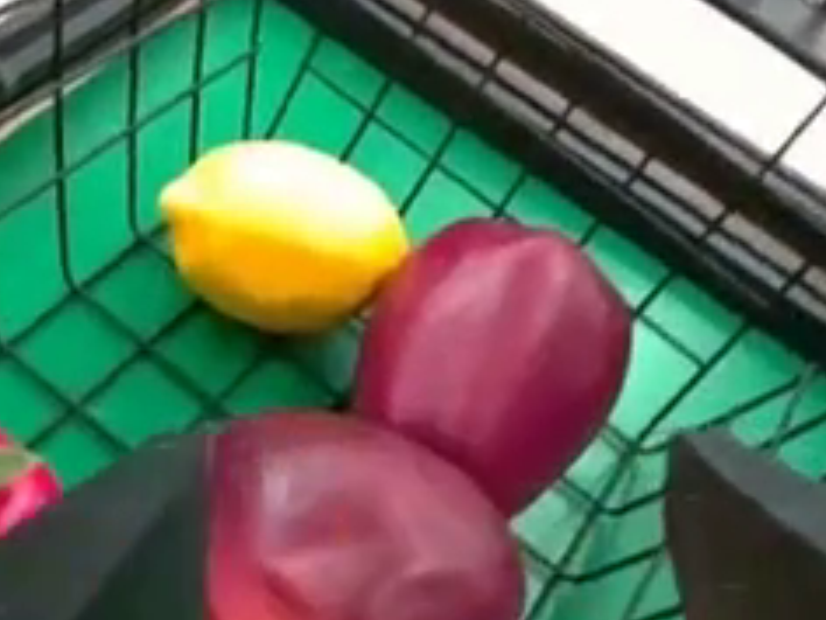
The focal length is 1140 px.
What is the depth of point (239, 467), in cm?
23.7
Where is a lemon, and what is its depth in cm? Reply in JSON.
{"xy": [285, 232], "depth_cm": 30.0}
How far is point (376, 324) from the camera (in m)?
0.290
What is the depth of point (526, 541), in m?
0.312
